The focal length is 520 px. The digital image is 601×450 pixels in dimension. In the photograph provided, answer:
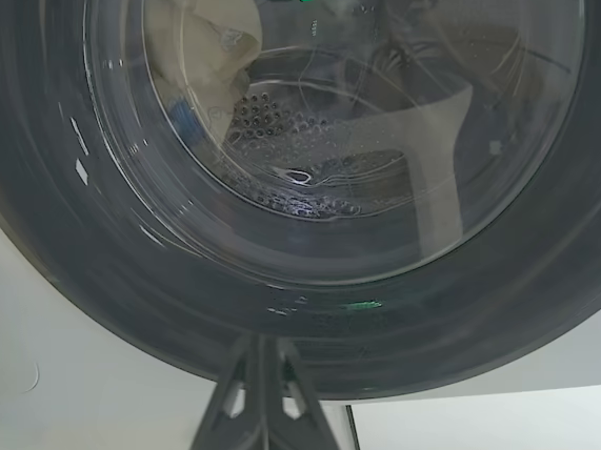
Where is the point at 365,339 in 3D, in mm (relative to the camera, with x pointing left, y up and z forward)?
(-51, -89, 397)

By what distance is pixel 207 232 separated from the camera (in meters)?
0.413

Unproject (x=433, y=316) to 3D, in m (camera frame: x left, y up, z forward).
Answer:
(-0.100, -0.070, 0.392)

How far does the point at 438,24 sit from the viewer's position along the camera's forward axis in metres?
0.387

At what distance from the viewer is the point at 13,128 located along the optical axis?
33.2 cm

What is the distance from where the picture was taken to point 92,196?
368mm

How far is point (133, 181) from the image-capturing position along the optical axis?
1.267 ft

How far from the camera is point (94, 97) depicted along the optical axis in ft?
1.194

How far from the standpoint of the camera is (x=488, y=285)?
1.255 feet

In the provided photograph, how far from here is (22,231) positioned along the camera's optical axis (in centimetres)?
34.6

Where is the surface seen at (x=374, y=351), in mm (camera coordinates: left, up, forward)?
(-57, -98, 392)

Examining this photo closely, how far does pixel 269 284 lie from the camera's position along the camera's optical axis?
0.419 metres
